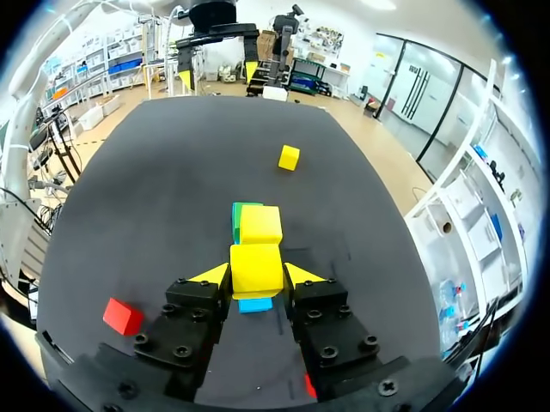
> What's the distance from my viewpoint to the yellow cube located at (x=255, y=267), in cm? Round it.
Roughly 10 cm.
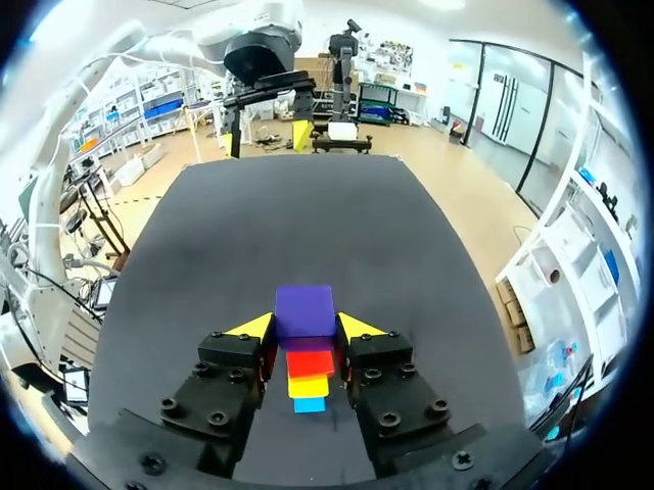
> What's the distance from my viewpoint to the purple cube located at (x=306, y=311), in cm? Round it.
Roughly 10 cm.
